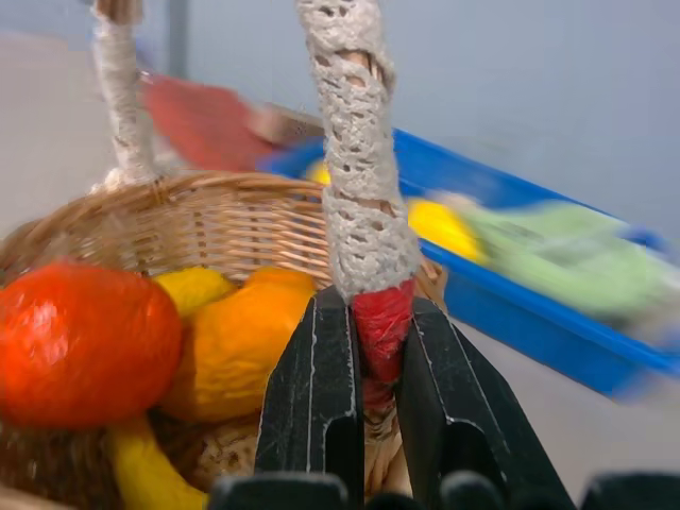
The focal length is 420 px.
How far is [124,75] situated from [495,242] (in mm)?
288

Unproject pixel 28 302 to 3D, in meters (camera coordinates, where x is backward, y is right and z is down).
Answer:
(-0.129, -0.095, 0.015)

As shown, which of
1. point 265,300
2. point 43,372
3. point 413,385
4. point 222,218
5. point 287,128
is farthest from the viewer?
point 287,128

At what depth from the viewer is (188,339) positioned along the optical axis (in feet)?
0.57

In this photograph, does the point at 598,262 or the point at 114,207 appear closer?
the point at 114,207

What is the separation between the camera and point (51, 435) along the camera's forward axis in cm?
15.4

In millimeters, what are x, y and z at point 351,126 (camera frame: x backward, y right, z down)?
(-73, 3, -22)

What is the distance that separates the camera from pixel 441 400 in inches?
2.44

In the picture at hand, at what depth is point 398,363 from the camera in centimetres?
7.9

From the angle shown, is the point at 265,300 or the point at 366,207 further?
the point at 265,300

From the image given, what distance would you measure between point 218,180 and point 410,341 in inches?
7.88

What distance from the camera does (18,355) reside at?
0.13m

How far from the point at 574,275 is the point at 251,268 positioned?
230 mm

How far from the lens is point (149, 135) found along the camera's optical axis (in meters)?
0.23

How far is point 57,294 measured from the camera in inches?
5.23

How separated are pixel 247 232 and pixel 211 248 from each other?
2.3 cm

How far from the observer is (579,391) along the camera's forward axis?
31.1 cm

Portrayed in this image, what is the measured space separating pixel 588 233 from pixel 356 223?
1.100 feet

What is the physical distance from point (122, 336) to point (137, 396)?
26mm

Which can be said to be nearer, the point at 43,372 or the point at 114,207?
the point at 43,372

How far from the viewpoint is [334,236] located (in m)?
0.08

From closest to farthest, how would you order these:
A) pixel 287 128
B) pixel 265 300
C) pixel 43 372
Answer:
pixel 43 372, pixel 265 300, pixel 287 128

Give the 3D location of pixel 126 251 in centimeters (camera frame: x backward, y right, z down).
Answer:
(-22.4, -11.2, -0.2)
